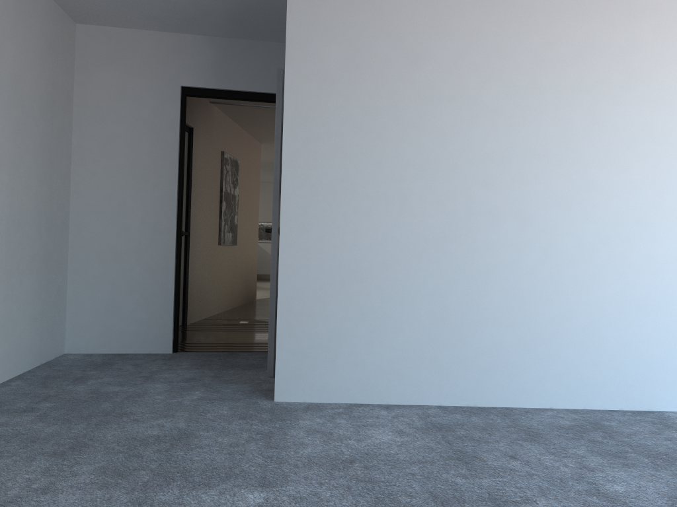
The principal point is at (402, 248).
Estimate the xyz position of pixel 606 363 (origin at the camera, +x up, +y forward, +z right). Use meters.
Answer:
(-0.65, 3.27, 1.15)

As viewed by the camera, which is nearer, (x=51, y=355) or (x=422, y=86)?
(x=422, y=86)

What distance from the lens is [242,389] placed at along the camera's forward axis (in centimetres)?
347

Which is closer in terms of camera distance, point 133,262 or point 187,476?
point 187,476

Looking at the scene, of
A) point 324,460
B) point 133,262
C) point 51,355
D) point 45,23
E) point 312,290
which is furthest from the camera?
point 133,262

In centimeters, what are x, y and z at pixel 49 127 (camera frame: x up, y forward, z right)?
(82, 398, -242)

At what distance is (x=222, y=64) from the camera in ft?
15.1

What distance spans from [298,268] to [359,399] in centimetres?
81

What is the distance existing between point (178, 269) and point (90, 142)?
45.5 inches

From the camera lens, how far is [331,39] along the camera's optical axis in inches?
127

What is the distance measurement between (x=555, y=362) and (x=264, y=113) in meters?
5.23

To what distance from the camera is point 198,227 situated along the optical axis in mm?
6422

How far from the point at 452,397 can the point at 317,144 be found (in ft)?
5.24

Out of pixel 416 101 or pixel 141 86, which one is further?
pixel 141 86

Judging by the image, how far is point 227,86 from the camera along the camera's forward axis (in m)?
4.60

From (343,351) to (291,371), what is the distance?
1.01 feet

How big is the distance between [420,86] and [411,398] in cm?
174

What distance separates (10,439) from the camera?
2.48 metres

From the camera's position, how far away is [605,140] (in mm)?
3273

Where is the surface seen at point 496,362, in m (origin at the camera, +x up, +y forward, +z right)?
(-0.64, 3.25, 0.52)

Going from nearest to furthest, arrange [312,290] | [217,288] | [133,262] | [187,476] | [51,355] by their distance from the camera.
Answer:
[187,476] < [312,290] < [51,355] < [133,262] < [217,288]

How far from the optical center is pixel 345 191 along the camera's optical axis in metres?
3.23

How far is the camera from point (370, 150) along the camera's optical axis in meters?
3.24
